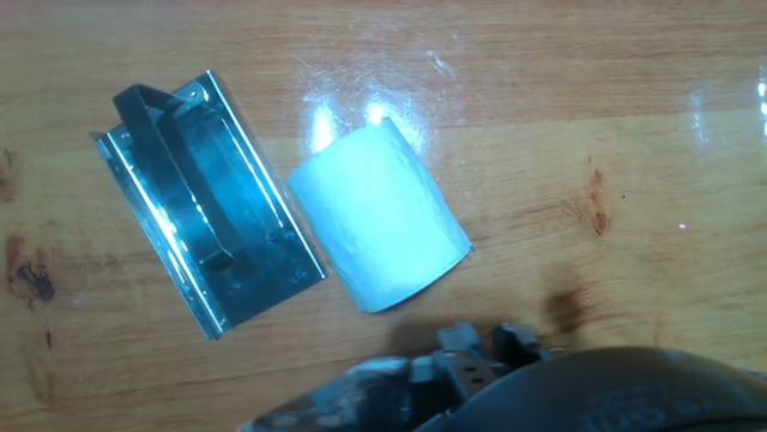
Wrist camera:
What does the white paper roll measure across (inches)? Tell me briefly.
About 3in.
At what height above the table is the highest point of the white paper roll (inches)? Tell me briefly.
Its top is 3in up.
